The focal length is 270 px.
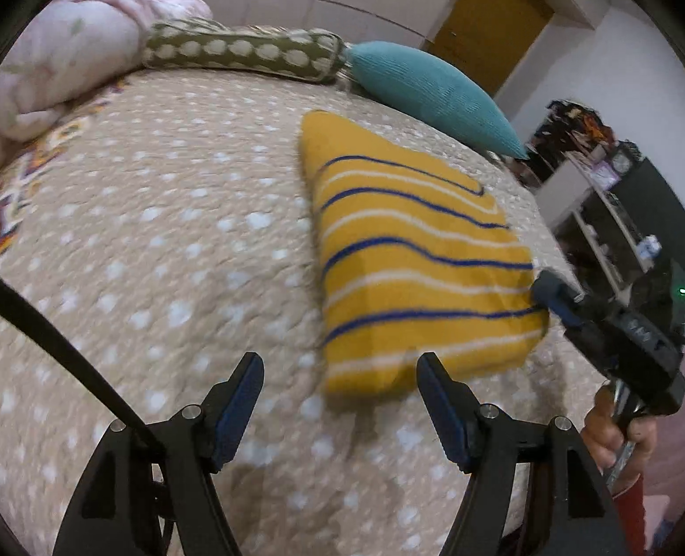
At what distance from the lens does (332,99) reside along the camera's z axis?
426 mm

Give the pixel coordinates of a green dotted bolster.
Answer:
(241, 55)

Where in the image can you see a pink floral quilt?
[51,64]

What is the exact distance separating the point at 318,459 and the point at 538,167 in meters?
2.523

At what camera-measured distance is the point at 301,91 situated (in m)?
0.416

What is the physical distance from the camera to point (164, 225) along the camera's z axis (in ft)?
0.645

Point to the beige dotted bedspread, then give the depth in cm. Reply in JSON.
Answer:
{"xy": [165, 255], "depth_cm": 18.4}

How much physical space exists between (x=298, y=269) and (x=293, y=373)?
8.4cm

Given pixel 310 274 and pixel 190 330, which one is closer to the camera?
pixel 190 330

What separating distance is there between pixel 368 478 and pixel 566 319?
0.617ft

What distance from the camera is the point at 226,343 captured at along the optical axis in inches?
6.60

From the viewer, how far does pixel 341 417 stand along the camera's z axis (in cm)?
16.7

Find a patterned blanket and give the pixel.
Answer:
(16, 188)

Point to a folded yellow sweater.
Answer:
[409, 262]

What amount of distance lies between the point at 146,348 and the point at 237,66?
0.479 metres

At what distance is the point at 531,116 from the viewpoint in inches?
76.09

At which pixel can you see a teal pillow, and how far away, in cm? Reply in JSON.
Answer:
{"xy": [431, 95], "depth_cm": 40.3}

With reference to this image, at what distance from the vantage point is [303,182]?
10.79 inches

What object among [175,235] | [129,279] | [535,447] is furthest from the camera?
[175,235]

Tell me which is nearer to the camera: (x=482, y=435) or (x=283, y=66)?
(x=482, y=435)

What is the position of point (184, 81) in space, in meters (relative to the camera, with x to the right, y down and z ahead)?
(-0.295, -0.374, 0.344)

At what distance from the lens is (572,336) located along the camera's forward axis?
6.28 inches

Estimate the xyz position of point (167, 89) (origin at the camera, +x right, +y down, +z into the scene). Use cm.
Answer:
(-30.7, -33.6, 31.6)
